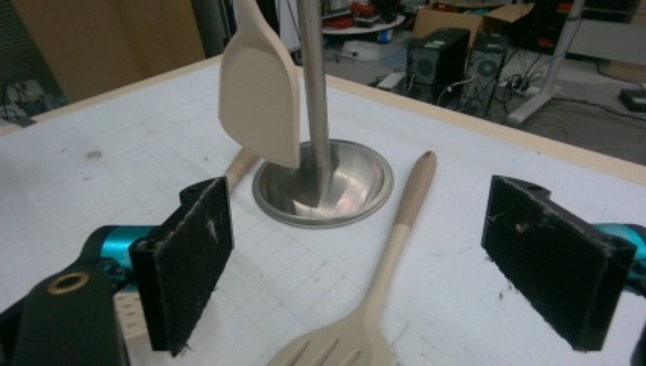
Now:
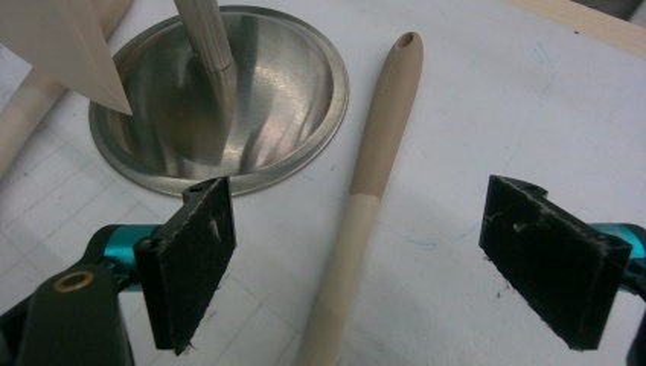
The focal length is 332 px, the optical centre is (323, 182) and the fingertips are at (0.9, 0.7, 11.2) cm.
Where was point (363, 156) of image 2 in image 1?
[401, 208]
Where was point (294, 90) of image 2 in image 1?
[362, 179]
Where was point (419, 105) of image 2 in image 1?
[436, 188]
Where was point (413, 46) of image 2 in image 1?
[430, 157]
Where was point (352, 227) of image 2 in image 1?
[394, 240]
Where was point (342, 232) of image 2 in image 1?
[388, 243]
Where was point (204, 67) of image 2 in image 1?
[315, 165]
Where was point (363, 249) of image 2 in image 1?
[400, 251]
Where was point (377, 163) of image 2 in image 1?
[408, 210]
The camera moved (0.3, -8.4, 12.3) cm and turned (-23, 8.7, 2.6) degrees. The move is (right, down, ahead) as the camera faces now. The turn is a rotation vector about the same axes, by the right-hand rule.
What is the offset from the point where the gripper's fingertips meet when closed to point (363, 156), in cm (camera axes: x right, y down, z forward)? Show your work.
Match in image 1: (401, 208)
Lens distortion: small
With the camera's turn undone = (401, 208) rotated by (23, -8.7, -2.6) degrees = (349, 69)
Shift in y = 69 - 156 = -87 px
Pixels from centre = 69 - 182 = -113 px
Depth = (focal length * move down - pixels from centre * move ahead) / shift = (332 * (-8.4) - (-113) * 12.3) / (-87) = (-2788.8 - (-1389.9)) / (-87) = -1398.9 / (-87) = 16.1 cm
Right of the camera = (x - centre x) * depth / focal length = (363 - 323) * 16.1 / 332 = 1.9 cm
Down from the camera = (y - centre y) * depth / focal length = (156 - 182) * 16.1 / 332 = -1.3 cm
From the fingertips = (right, down, depth) - fingertips = (1.9, -1.3, 16.1) - (0.9, 0.7, 11.2) = (1.0, -2.0, 4.9) cm
Between the fingers? no
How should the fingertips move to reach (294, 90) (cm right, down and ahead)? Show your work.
Match in image 1: (362, 179)
Lens distortion: small
With the camera's turn undone = (362, 179) rotated by (23, -8.7, -2.6) degrees = (309, 37)
Shift in y = 37 - 90 = -53 px
Pixels from centre = 37 - 182 = -145 px
Depth = (focal length * move down - pixels from centre * move ahead) / shift = (332 * (-8.4) - (-145) * 12.3) / (-53) = (-2788.8 - (-1783.5)) / (-53) = -1005.3 / (-53) = 19.0 cm
Right of the camera = (x - centre x) * depth / focal length = (294 - 323) * 19.0 / 332 = -1.7 cm
Down from the camera = (y - centre y) * depth / focal length = (90 - 182) * 19.0 / 332 = -5.3 cm
From the fingertips = (right, down, depth) - fingertips = (-1.7, -5.3, 19.0) - (0.9, 0.7, 11.2) = (-2.6, -6.0, 7.8) cm
Between the fingers? no
